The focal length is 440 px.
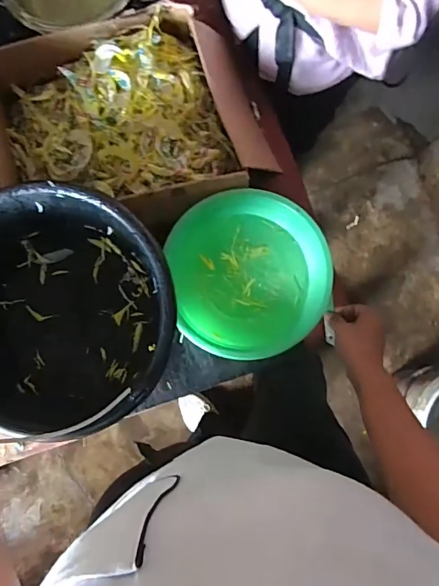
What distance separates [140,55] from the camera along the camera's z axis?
0.59 metres

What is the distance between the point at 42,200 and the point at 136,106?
0.21 meters

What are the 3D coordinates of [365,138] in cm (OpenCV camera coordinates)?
(44.6, -47.6, 139.7)

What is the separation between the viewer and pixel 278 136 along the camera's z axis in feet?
2.38

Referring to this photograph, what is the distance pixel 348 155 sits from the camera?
1403 mm

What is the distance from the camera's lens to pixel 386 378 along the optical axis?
1.703ft

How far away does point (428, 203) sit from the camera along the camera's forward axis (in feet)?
4.62

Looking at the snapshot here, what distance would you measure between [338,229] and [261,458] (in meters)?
1.16

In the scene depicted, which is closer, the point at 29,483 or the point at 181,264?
the point at 181,264

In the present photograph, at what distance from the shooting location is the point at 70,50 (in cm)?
62.6

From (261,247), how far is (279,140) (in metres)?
0.18

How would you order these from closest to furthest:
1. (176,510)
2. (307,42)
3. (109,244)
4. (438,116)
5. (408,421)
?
(176,510) < (408,421) < (109,244) < (307,42) < (438,116)

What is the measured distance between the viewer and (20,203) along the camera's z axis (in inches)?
19.31

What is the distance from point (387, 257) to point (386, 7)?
99.8cm

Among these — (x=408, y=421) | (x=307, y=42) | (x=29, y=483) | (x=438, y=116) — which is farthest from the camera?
(x=438, y=116)

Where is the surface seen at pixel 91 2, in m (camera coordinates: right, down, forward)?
(-0.214, -0.484, 0.727)

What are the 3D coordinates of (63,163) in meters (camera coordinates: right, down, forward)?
(-0.226, -0.187, 0.626)

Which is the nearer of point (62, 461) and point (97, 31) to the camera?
point (97, 31)

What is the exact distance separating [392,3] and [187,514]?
51.5 centimetres

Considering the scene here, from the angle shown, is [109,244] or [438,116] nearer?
[109,244]

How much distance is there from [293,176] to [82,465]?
3.474ft

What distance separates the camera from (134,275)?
0.56 m

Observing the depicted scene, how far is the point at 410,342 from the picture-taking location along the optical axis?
1.33 meters
